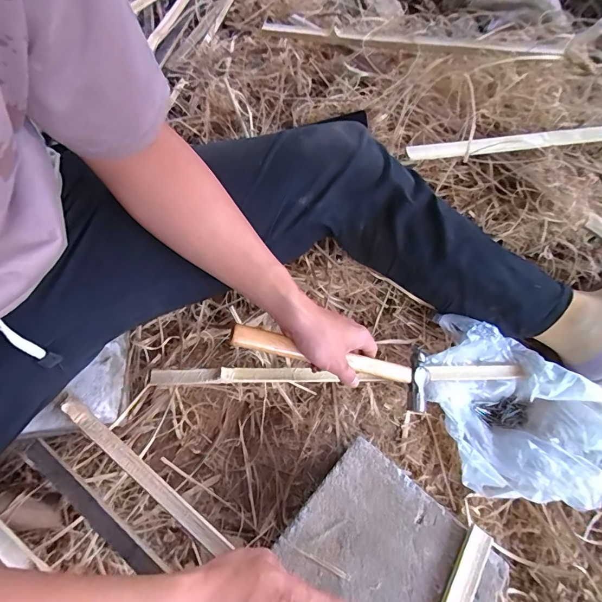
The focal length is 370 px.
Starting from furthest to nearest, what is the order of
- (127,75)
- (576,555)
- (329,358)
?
(576,555) > (329,358) > (127,75)

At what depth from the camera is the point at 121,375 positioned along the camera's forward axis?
50.0 centimetres

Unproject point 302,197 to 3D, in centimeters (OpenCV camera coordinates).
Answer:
(0.2, -12.1, 43.1)

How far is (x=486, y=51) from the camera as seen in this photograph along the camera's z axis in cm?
54.1

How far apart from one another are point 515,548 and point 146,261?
1.886 feet

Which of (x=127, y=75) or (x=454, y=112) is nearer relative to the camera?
(x=127, y=75)

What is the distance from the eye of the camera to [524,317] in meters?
0.516

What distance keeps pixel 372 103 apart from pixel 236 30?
438 millimetres

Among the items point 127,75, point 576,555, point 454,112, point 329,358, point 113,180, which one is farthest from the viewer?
point 454,112

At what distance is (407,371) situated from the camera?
0.480 meters

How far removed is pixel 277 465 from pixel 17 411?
313 millimetres

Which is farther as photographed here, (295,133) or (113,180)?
(295,133)

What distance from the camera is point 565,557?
0.462m

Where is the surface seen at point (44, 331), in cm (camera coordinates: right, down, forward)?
(-23.2, 2.7, 33.6)

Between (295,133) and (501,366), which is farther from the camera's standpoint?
(501,366)

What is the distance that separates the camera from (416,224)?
0.479 metres

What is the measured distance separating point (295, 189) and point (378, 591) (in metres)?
0.439

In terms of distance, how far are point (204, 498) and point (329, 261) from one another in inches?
14.40

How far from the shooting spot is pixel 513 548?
0.478 meters

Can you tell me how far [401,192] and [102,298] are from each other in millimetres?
359

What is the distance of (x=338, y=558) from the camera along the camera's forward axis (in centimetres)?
39.7

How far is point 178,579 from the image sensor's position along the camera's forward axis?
12.02 inches

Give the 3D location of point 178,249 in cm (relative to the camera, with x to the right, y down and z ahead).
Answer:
(-12.5, -5.2, 38.0)
